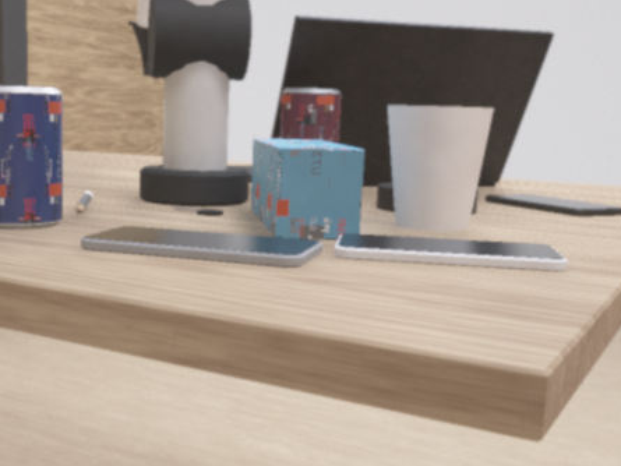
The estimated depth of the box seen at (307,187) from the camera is 66.7 centimetres.
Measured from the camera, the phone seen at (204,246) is 56.6 centimetres away.
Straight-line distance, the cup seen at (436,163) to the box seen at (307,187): 13.0 centimetres.
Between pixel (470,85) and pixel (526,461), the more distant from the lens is pixel (526,461).
